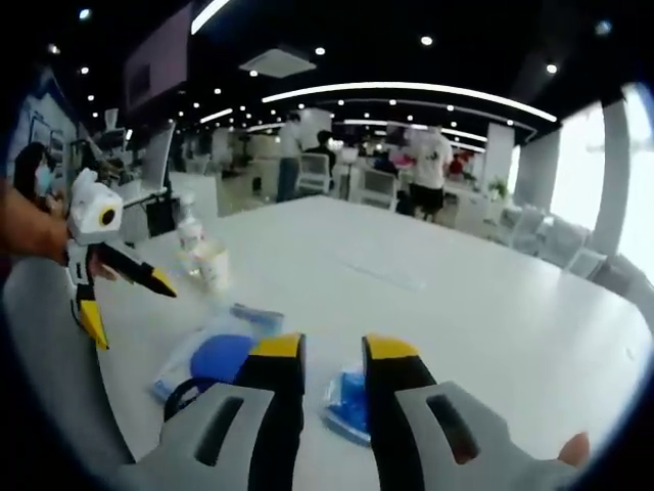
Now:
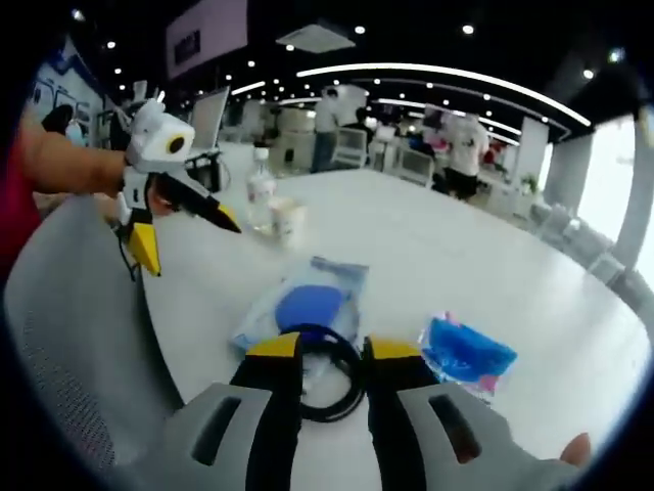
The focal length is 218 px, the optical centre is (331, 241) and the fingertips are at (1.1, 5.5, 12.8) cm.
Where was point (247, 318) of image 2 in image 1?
[165, 367]
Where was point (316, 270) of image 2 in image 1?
[233, 318]
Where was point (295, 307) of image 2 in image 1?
[208, 357]
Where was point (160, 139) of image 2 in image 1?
[94, 212]
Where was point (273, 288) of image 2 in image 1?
[190, 338]
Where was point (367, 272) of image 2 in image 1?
[282, 319]
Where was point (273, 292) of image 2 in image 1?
[190, 341]
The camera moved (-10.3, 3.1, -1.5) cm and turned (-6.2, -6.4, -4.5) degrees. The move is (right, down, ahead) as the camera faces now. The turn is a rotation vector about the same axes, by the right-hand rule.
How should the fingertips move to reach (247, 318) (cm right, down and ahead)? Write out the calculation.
Same point in image 1: (165, 367)
Lens distortion: too large to triangulate
Depth by eye ≈ 23.6 cm
Right of the camera ≈ -10.0 cm
Down from the camera ≈ 9.3 cm
From the fingertips = (right, down, depth) − fingertips = (-10.0, 9.3, 23.6) − (1.1, 5.5, 12.8) = (-11.1, 3.8, 10.8) cm
Between the fingers? no
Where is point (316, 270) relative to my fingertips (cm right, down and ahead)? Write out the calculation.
Same point in image 1: (233, 318)
Lens distortion: too large to triangulate
Depth by eye ≈ 35.4 cm
Right of the camera = (x − centre x) × depth / focal length = (316 − 331) × 35.4 / 218 = -2.4 cm
Down from the camera = (y − centre y) × depth / focal length = (270 − 241) × 35.4 / 218 = 4.7 cm
From the fingertips = (right, down, depth) − fingertips = (-2.4, 4.7, 35.4) − (1.1, 5.5, 12.8) = (-3.5, -0.8, 22.6) cm
Between the fingers? no
